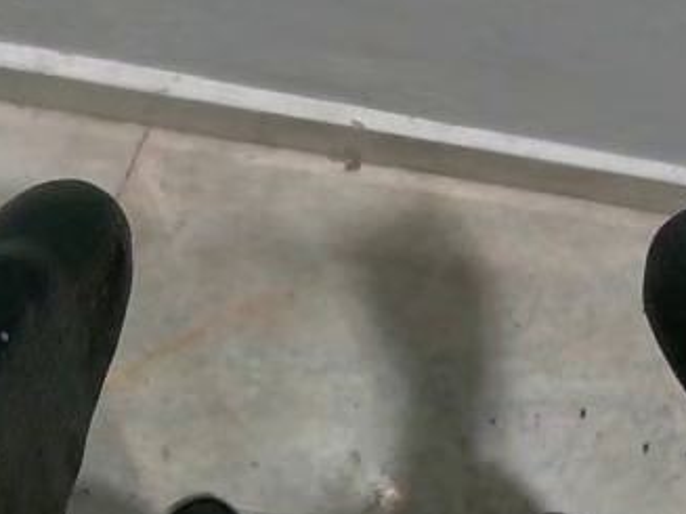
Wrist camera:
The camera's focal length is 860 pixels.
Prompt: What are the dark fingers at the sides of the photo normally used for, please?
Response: They are normally used for gripping and picking up objects.

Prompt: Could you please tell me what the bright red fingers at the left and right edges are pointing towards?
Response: The fingers are actually black, not red.

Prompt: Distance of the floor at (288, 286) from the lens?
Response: 0.710 m

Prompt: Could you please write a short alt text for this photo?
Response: Gripper fingers above a bare floor

